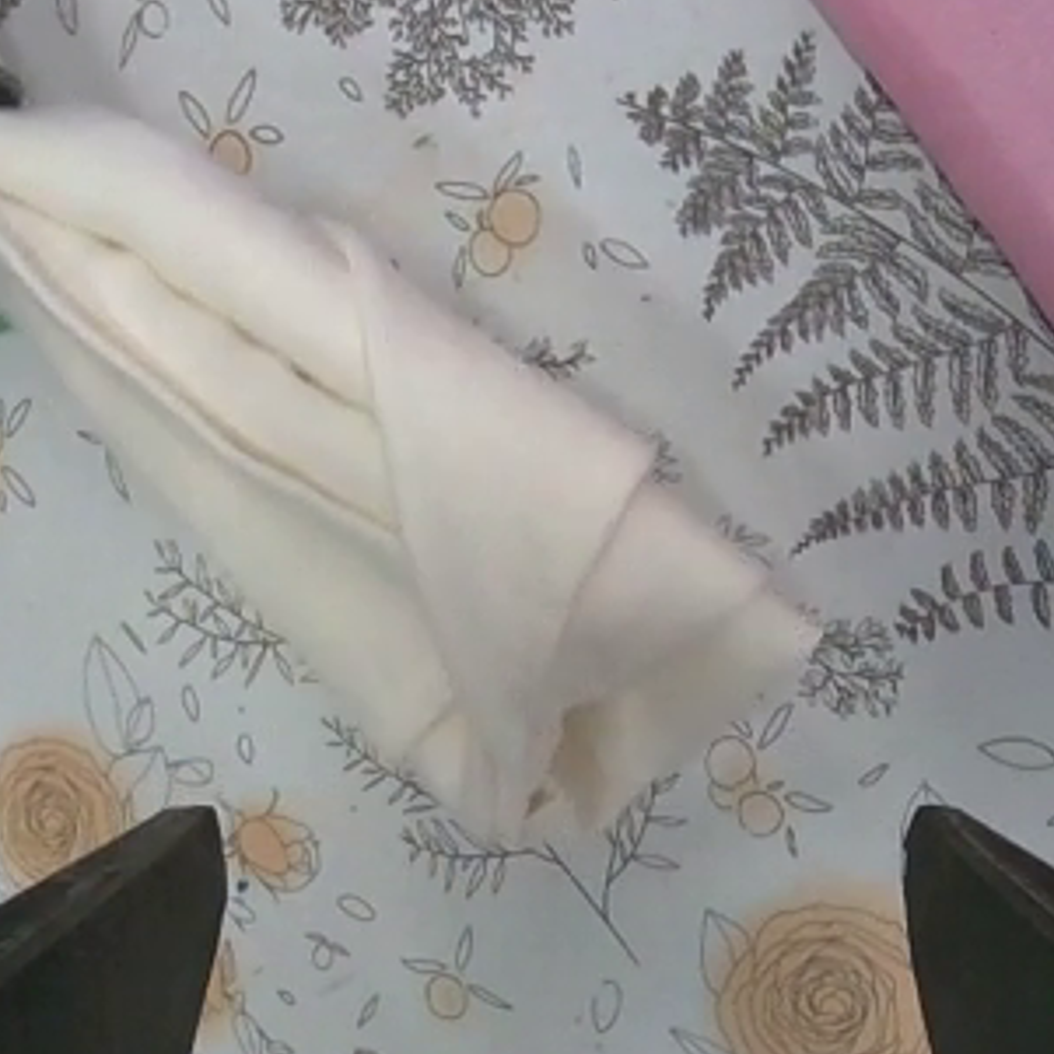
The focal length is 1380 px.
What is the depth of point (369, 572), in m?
0.21
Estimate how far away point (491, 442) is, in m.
0.19
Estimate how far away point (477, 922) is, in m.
0.27
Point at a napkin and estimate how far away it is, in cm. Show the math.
Position in the image: (537, 632)
Opposite edges: (93, 110), (664, 769)
Apparent size = sqrt((664 - 93)^2 + (769 - 110)^2) = 872 px
True size ≈ 13.0 cm
Distance = focal length * true size / apparent size = 1380 * 13.0 / 872 = 20.6 cm
